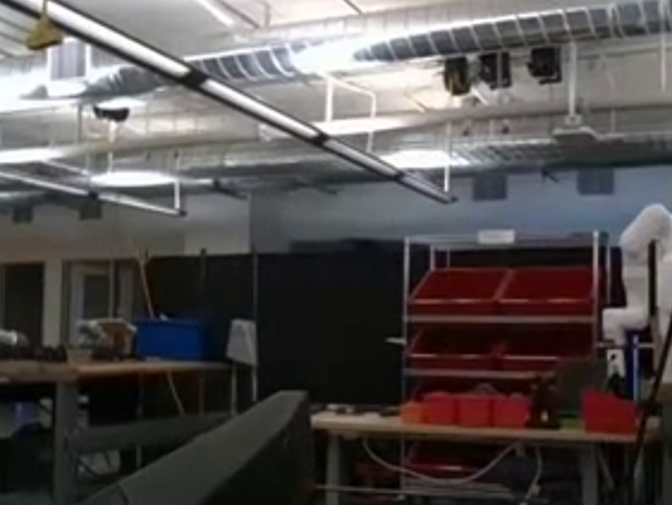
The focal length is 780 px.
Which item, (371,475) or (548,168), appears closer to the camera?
(371,475)

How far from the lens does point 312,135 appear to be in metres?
4.862

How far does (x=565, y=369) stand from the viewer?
291.7 centimetres

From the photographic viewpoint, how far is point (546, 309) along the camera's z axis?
332.8 centimetres

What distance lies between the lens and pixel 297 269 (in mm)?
3961

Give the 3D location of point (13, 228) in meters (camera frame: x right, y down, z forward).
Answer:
(-2.023, -0.138, 5.413)

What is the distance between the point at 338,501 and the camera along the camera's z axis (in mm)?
3473

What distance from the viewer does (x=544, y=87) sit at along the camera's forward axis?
4434mm

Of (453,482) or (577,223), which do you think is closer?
(453,482)

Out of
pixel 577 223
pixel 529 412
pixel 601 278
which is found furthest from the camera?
pixel 577 223

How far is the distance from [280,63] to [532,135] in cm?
168.1

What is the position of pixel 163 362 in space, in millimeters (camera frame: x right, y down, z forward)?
(-771, 513, 3735)

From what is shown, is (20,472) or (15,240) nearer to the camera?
(20,472)

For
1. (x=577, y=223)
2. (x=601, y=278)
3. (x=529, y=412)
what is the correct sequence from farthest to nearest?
(x=577, y=223), (x=601, y=278), (x=529, y=412)

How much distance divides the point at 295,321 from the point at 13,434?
1.338 meters

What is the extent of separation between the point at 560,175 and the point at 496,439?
2.654 m

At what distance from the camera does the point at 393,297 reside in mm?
3687

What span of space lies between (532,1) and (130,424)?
262.7cm

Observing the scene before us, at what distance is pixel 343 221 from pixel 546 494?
2.528 meters

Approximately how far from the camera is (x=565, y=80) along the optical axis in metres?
4.325

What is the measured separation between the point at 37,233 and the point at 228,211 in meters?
1.213

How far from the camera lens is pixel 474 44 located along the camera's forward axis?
12.017 ft

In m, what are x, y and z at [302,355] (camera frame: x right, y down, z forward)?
(-0.147, 0.502, 3.820)
